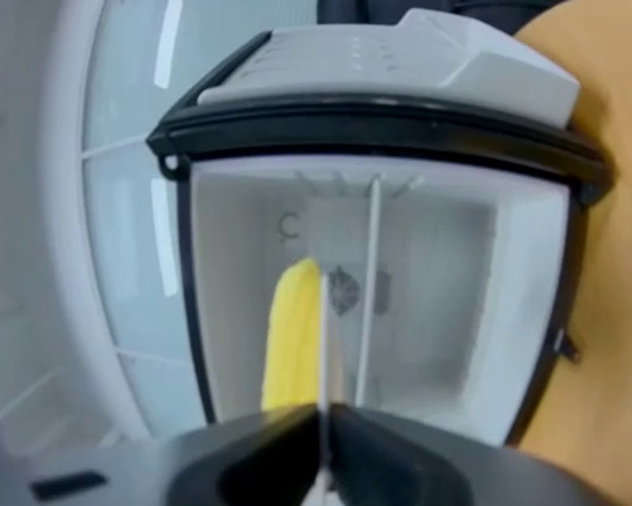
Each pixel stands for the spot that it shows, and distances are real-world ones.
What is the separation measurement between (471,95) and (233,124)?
19.9 cm

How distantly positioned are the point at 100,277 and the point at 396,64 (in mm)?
1561

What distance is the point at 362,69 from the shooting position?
208mm

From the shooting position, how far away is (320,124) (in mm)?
186

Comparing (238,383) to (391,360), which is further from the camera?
(391,360)

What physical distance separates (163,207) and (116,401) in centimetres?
148.3

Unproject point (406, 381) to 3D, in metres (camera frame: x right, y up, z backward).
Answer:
(0.177, -0.248, -0.418)

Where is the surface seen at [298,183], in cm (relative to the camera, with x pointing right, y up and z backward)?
(-2.0, 8.3, -29.0)

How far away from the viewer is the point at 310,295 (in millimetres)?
142

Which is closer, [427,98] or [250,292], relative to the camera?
[427,98]

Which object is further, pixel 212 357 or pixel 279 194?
pixel 279 194

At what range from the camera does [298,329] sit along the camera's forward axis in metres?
0.137

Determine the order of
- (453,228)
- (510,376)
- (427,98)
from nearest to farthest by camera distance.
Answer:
(427,98)
(510,376)
(453,228)

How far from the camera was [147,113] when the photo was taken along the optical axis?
896 millimetres

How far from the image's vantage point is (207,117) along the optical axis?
0.192 metres

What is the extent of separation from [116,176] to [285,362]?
51.88 inches

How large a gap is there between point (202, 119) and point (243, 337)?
11.25 inches

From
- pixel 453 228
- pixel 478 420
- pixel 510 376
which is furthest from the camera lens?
pixel 453 228

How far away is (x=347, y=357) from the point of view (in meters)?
0.448

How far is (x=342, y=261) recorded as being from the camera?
1.409 ft

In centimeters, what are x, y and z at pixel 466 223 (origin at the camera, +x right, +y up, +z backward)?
(26.3, 5.7, -39.1)

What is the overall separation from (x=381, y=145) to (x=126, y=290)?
1371mm

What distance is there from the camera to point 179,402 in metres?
1.169
